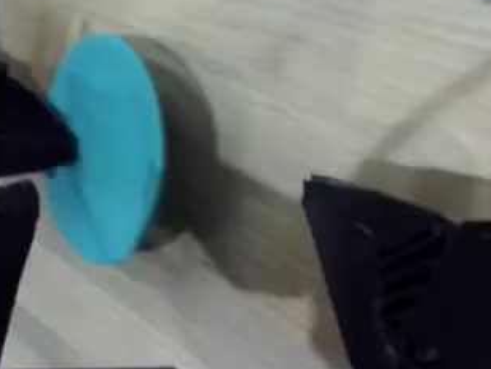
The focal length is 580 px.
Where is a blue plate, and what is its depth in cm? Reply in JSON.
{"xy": [109, 144], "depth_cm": 28.9}
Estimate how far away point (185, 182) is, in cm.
29.2
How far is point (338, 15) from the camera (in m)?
0.245
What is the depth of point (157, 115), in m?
0.253
